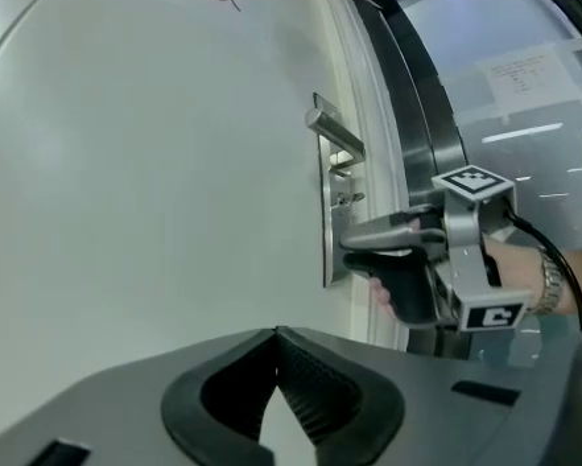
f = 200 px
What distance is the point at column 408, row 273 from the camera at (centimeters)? About 18.7 cm
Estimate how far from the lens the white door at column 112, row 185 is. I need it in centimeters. About 12.2 cm
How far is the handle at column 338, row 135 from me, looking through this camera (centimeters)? About 23.0 cm
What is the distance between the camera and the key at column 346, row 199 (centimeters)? About 33.2 cm
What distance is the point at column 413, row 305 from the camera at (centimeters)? About 17.5 cm
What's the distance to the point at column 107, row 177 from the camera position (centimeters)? About 11.9 cm
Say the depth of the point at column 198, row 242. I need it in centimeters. About 17.5 cm
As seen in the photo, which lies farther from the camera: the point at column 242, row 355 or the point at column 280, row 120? The point at column 280, row 120
